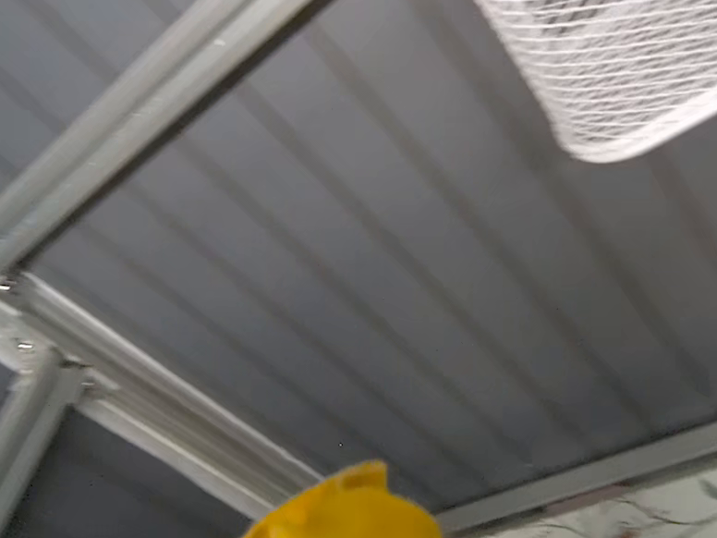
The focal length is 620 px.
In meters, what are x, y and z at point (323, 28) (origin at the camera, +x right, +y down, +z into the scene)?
(-0.018, -0.122, 0.328)

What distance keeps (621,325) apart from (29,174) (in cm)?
42.0

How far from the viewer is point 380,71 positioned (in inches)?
13.44

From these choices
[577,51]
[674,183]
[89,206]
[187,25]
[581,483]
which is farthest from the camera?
[581,483]

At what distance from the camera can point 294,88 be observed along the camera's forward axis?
0.355 meters

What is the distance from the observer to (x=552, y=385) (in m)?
0.512

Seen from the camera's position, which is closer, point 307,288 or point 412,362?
point 307,288

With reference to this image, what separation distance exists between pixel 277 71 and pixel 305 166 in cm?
6.3

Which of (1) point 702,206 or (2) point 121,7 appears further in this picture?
(1) point 702,206

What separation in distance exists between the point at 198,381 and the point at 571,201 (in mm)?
347

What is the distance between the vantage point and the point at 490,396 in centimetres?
53.0

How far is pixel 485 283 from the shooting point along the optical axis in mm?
442

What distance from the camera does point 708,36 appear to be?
18.5cm

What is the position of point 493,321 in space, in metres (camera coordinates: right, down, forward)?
(0.103, 0.035, 0.467)

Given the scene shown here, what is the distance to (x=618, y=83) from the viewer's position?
19.9 cm

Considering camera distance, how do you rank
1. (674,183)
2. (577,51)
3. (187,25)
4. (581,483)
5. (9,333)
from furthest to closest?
(581,483)
(9,333)
(674,183)
(187,25)
(577,51)

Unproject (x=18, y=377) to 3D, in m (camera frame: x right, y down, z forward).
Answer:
(-0.254, 0.074, 0.485)

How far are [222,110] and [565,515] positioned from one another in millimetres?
419

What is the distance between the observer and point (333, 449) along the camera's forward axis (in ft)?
1.995

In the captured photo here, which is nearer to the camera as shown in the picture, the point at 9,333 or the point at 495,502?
the point at 9,333

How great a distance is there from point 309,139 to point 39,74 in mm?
163

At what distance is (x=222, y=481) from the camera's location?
58.3cm

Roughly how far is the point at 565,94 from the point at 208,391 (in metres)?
0.442
